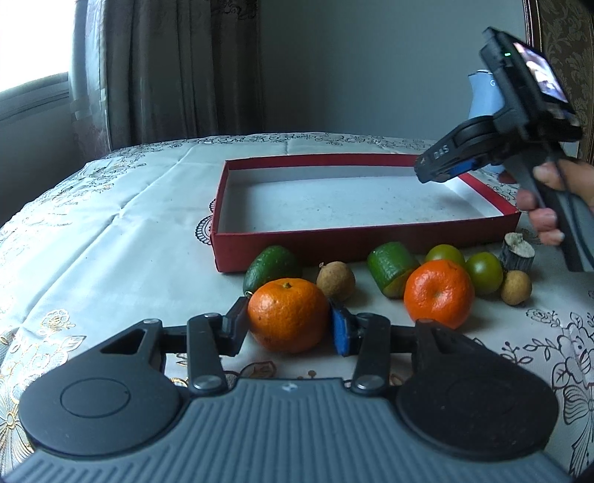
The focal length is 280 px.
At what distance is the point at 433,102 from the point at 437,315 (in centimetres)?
117.5

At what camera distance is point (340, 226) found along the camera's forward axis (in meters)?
0.26

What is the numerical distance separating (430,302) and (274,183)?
25.2 centimetres

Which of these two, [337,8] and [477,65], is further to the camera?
[337,8]

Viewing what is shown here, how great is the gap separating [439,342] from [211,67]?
109.9 cm

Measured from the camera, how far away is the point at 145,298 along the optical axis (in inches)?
6.85

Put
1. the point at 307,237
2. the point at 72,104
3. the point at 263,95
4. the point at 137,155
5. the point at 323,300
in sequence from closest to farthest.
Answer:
the point at 323,300 → the point at 307,237 → the point at 137,155 → the point at 72,104 → the point at 263,95

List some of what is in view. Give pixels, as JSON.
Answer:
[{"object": "window", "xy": [33, 62]}]

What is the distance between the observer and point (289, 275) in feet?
0.57

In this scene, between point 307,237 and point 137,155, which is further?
point 137,155

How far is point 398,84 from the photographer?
1.01 metres

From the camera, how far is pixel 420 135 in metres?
1.08

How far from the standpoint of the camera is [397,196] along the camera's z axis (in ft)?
1.05

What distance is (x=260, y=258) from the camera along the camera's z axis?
0.17m

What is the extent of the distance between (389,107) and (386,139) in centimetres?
56.0

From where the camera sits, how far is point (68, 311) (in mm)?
152

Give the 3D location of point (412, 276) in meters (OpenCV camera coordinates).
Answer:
(0.073, 0.024, 0.153)

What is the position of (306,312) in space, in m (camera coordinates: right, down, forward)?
(0.007, 0.035, 0.124)
